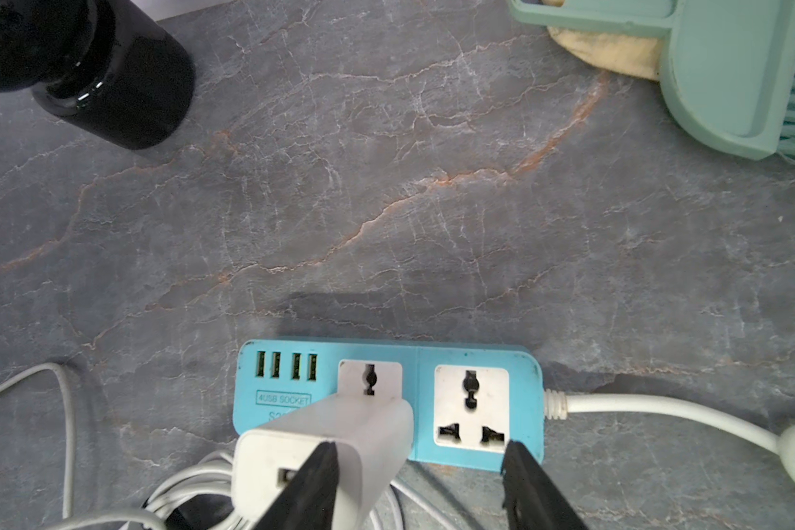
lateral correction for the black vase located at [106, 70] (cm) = 19.9 to the left
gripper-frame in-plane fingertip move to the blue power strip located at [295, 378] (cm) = 6.3 to the left; 2.9 down
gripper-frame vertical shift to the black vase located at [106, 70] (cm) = 10.9 up
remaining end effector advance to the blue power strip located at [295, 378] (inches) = 2.6
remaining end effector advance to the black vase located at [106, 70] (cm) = 17.6
